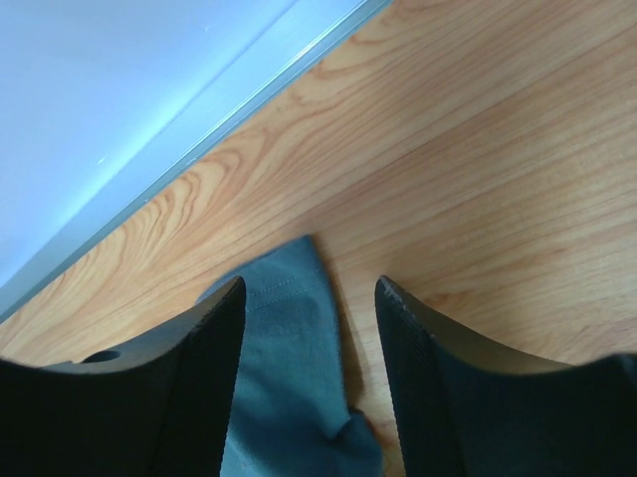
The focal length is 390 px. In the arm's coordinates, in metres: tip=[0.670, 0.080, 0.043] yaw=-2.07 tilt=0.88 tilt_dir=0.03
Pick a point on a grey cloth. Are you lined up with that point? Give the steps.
Grey cloth: pixel (293, 427)
Going straight down, the gripper lands at: (326, 282)
Error right in the image ~ -0.007 m
Error up in the image ~ -0.060 m
Image right, in the arm's axes = (cos(yaw), sin(yaw)) = (cos(-2.07), sin(-2.07)) = (-0.479, -0.878)
Image up, in the arm's axes = (-sin(yaw), cos(yaw)) = (0.878, -0.479)
Move = error right * image right + error up * image up = -0.007 * (-0.479, -0.878) + (-0.060) * (0.878, -0.479) = (-0.049, 0.035) m
Target = tip + move = (0.670, 0.080) + (-0.049, 0.035) = (0.621, 0.115) m
Length of the move = sqrt((-0.049)**2 + 0.035**2) = 0.060 m
Lined up (within 0.02 m)? 0.060 >= 0.02, so no
